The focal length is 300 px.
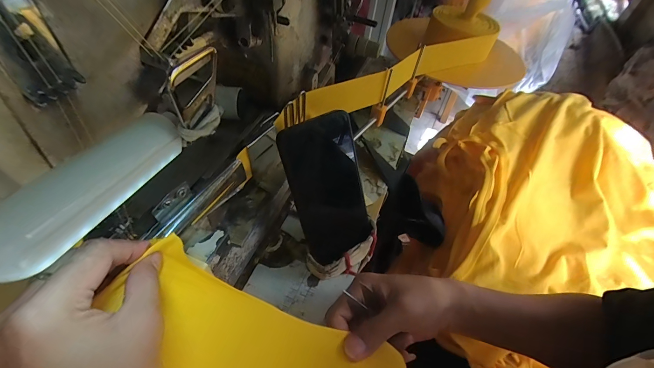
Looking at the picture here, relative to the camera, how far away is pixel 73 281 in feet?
0.485

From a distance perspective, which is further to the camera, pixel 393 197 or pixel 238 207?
pixel 393 197

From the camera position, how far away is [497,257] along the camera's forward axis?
418mm

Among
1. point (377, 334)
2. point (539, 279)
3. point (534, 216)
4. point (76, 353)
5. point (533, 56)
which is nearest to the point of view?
point (76, 353)

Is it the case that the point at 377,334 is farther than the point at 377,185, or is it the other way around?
the point at 377,185

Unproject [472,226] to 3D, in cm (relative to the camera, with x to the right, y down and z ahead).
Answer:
(22.0, 6.5, 45.4)

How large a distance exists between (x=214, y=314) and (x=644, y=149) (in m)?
0.911

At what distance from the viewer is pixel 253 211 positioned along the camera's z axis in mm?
313

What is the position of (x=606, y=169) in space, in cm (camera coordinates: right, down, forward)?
(49.3, -2.5, 52.9)

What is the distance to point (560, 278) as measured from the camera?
0.409 m

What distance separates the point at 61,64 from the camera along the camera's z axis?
0.379 feet

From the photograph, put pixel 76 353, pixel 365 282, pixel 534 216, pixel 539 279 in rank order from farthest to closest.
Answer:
pixel 534 216 > pixel 539 279 > pixel 365 282 > pixel 76 353

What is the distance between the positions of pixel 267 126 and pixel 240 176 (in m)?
0.052

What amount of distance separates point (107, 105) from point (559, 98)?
82.5 centimetres

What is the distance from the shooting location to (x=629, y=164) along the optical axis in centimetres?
55.1

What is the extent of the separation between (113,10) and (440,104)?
166.4 cm

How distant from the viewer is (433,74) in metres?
0.483

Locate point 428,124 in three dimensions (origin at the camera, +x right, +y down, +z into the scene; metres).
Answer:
(0.582, -0.341, 1.724)

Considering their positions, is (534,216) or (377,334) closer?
(377,334)

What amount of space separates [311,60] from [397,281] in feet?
0.872

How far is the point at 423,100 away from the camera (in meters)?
0.615

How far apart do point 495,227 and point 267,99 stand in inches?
14.61

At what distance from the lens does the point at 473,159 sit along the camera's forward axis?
1.814 feet
